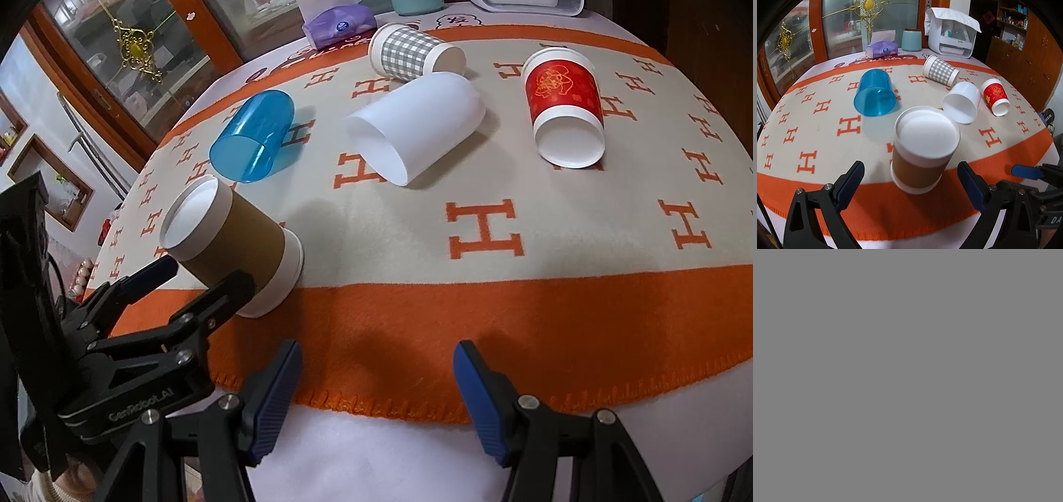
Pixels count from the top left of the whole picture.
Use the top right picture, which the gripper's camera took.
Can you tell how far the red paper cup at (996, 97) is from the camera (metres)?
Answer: Approx. 0.212 m
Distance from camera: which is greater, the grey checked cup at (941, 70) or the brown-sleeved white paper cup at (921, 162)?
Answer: The grey checked cup
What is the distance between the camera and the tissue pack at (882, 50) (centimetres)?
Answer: Approx. 43.4 cm
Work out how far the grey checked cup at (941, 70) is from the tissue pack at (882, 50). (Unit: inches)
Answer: Approx. 13.2 in
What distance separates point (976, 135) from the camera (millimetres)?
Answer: Approx. 196 mm
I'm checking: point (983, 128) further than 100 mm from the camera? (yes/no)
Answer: Yes
